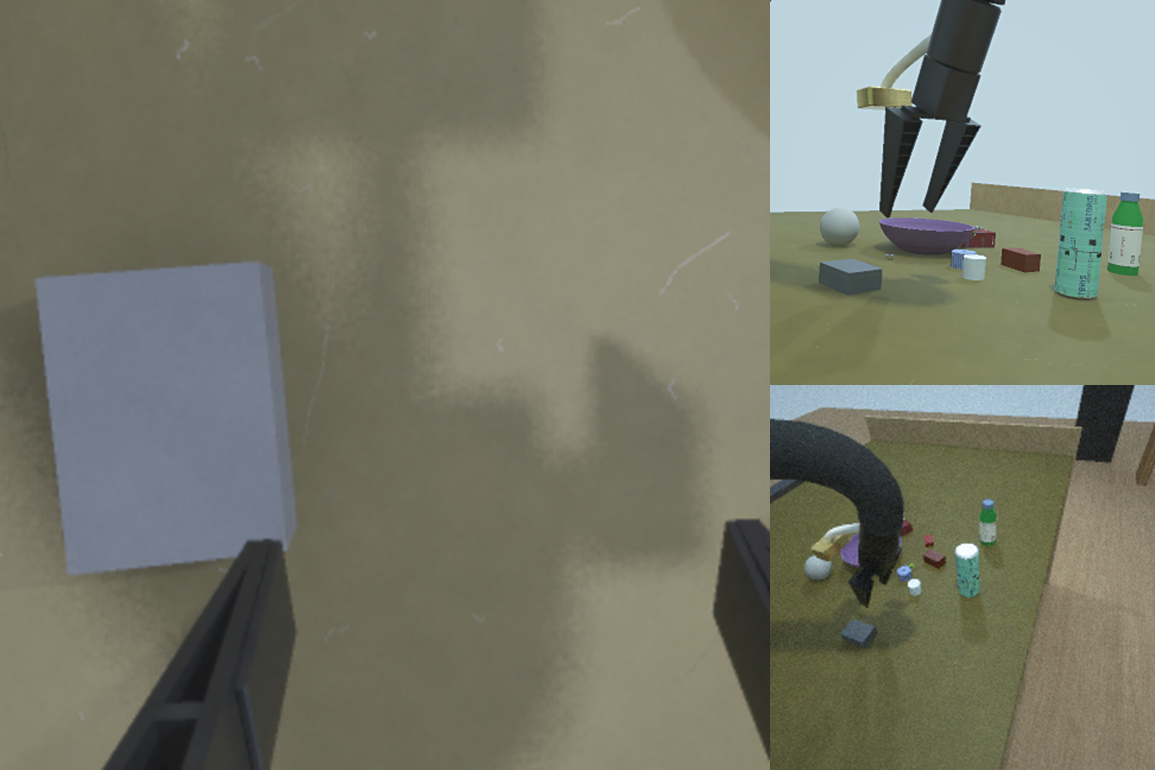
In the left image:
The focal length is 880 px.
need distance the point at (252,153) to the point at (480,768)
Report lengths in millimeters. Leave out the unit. 160
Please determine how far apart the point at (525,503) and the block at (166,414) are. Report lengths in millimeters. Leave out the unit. 87
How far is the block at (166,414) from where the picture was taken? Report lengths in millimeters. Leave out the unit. 188
